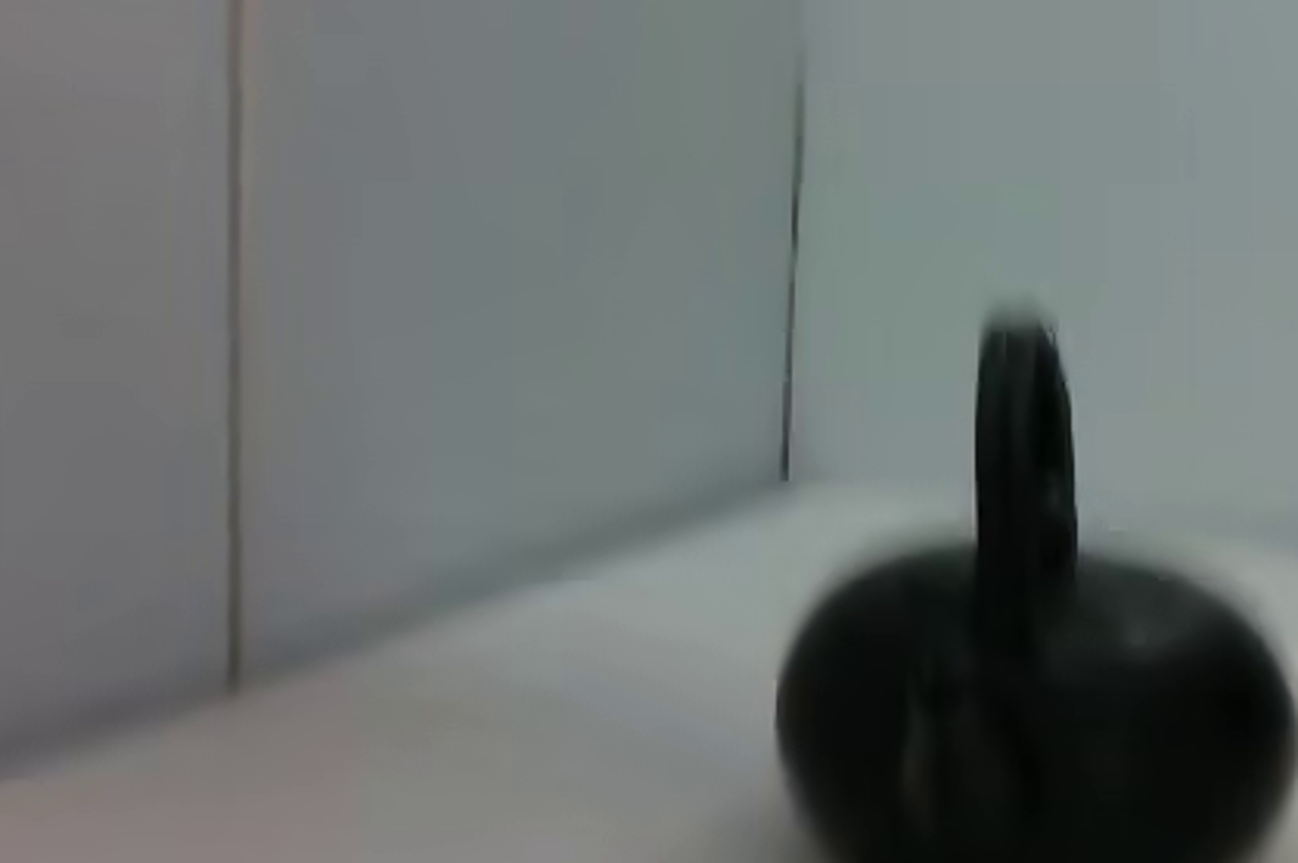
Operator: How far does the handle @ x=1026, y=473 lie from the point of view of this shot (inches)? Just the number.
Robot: 17.7
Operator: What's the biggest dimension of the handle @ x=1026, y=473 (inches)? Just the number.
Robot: 3.3
